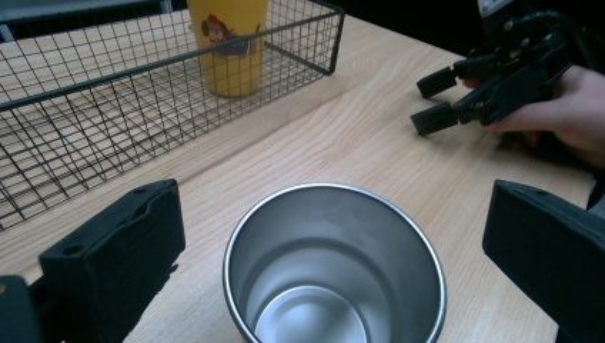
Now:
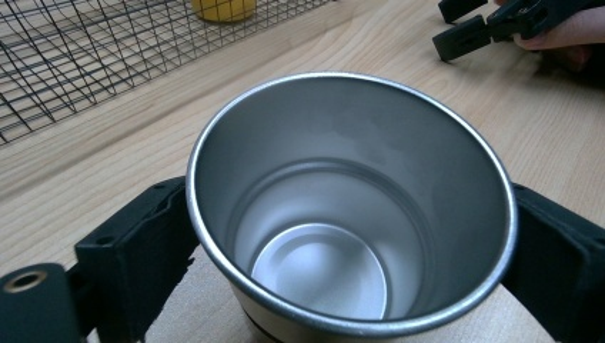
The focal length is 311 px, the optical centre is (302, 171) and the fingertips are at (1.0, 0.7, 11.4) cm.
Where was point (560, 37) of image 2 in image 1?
[512, 124]
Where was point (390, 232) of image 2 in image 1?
[369, 297]
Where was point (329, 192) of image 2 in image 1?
[321, 262]
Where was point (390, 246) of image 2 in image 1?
[369, 308]
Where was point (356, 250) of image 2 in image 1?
[342, 311]
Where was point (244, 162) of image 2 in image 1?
[256, 246]
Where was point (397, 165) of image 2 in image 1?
[373, 247]
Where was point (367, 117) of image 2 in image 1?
[349, 213]
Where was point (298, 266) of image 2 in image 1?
[294, 323]
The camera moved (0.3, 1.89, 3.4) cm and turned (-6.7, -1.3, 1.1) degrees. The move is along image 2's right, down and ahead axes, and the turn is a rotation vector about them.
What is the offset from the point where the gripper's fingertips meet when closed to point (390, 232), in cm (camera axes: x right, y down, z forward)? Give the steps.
Same point in image 1: (369, 297)
Lens distortion: small
Without the rotation = (369, 297) rotated by (6.7, 1.3, -1.1) degrees = (376, 256)
Parallax in y = 256 - 232 = 24 px
Pixels from centre = 256 - 171 = 85 px
Depth = (focal length * move down - pixels from centre * move ahead) / parallax = (311 * 1.89 - 85 * 3.4) / 24 = (587.79 - 289) / 24 = 298.79 / 24 = 12.4 cm
Right of the camera = (x - centre x) * depth / focal length = (390 - 302) * 12.4 / 311 = 3.5 cm
Down from the camera = (y - centre y) * depth / focal length = (232 - 171) * 12.4 / 311 = 2.4 cm
From the fingertips = (right, down, depth) - fingertips = (3.5, 2.4, 12.4) - (1.0, 0.7, 11.4) = (2.5, 1.7, 1.0) cm
Between the fingers? no
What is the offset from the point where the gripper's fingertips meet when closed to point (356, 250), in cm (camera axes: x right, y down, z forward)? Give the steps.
Same point in image 1: (342, 311)
Lens distortion: small
Without the rotation = (342, 311) rotated by (6.7, 1.3, -1.1) degrees = (350, 269)
Parallax in y = 269 - 250 = 19 px
Pixels from centre = 269 - 171 = 98 px
Depth = (focal length * move down - pixels from centre * move ahead) / parallax = (311 * 1.89 - 98 * 3.4) / 19 = (587.79 - 333.2) / 19 = 254.59 / 19 = 13.4 cm
Right of the camera = (x - centre x) * depth / focal length = (356 - 302) * 13.4 / 311 = 2.3 cm
Down from the camera = (y - centre y) * depth / focal length = (250 - 171) * 13.4 / 311 = 3.4 cm
From the fingertips = (right, down, depth) - fingertips = (2.3, 3.4, 13.4) - (1.0, 0.7, 11.4) = (1.3, 2.7, 2.0) cm
Between the fingers? no
